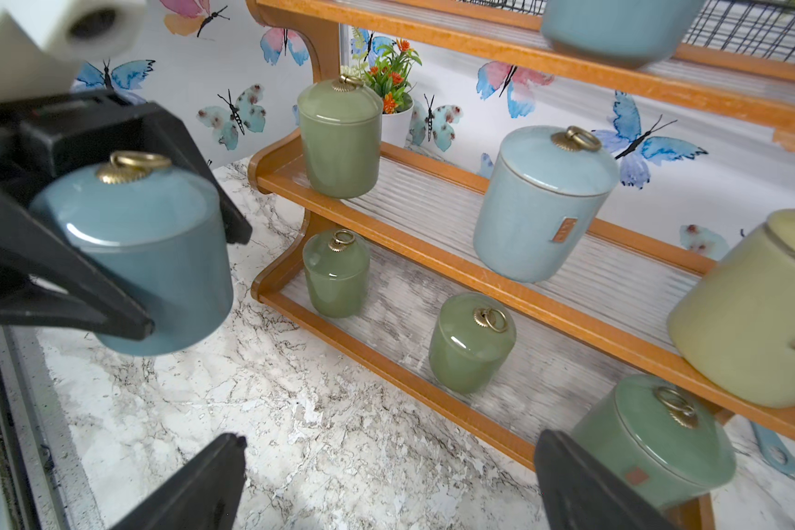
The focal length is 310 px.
<question>left or right of the gripper, the pale blue canister at (x=628, y=33)?
1. left
2. right</question>
<answer>2</answer>
<question>How far would my fingertips travel in a straight line to get to the yellow canister at (x=745, y=326)?
1. 23 centimetres
2. 40 centimetres</question>
<answer>1</answer>
<question>What advance is still needed to bring the fingertips level with the pale blue canister at (x=628, y=33)?
1. 26 centimetres
2. 13 centimetres
3. 6 centimetres
4. 3 centimetres</question>
<answer>2</answer>
